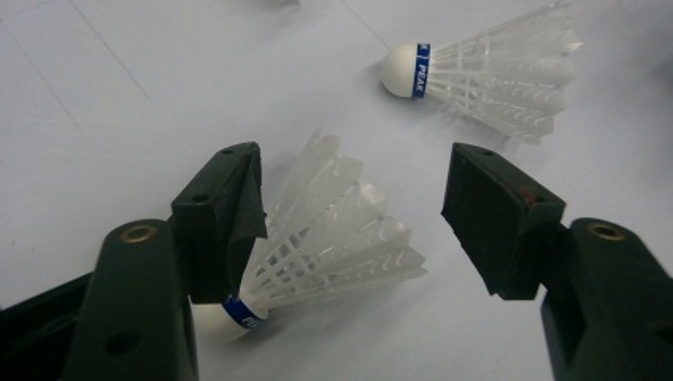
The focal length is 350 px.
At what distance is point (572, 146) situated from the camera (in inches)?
7.60

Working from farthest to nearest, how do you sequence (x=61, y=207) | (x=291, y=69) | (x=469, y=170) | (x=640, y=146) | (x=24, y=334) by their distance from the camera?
(x=640, y=146) > (x=291, y=69) > (x=61, y=207) > (x=469, y=170) > (x=24, y=334)

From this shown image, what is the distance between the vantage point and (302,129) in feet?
0.55

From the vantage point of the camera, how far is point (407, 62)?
163 mm

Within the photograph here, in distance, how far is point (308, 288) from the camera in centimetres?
11.0

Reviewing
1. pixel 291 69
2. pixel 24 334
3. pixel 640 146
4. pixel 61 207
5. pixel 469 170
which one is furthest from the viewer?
pixel 640 146

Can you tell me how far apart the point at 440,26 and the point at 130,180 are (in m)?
0.19

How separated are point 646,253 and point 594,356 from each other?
28 mm

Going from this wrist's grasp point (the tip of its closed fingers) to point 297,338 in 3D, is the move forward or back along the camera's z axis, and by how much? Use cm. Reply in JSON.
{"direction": "forward", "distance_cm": 2.9}

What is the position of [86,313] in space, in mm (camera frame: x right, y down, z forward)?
(-40, 19, 54)

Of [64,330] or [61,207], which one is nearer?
[64,330]

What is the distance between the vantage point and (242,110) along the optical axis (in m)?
0.17

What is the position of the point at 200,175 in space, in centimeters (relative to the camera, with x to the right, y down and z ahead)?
(-3.5, -0.4, 8.8)

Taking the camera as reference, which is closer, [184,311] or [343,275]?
[184,311]

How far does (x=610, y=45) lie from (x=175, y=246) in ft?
0.94

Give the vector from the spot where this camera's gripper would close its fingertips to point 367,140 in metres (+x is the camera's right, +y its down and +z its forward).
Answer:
(0.011, -0.021, 0.064)

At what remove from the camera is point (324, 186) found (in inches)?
3.71

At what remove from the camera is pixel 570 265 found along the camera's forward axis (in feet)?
0.22

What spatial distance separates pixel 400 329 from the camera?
0.474ft

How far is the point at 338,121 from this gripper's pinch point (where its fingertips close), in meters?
0.07

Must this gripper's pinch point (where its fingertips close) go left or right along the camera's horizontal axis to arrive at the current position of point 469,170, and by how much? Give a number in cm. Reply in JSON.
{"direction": "right", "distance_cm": 3.2}

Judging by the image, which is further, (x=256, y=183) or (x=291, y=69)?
(x=291, y=69)

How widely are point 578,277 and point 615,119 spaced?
195mm

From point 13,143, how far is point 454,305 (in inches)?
7.87

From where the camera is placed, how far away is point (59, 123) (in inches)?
5.86

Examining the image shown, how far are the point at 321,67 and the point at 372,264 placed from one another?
11.9 cm

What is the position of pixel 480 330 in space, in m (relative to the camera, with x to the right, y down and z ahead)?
(0.063, 0.061, 0.150)
